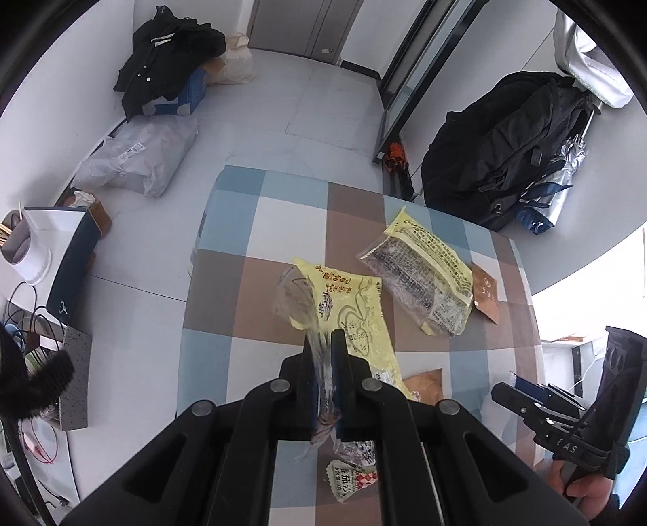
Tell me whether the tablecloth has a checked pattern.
Yes, it's checked.
Work out which of the surface at (139, 356) and the grey floor at (282, 101) is closer to the camera.
The surface at (139, 356).
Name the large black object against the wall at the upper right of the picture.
A black backpack.
Which is farther out, the black backpack at (505, 146) or the blue box at (192, 92)?
The blue box.
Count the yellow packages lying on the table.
There are two yellow packages on the table.
camera to the checked table at (227, 259) distance pls
About 18.0 centimetres.
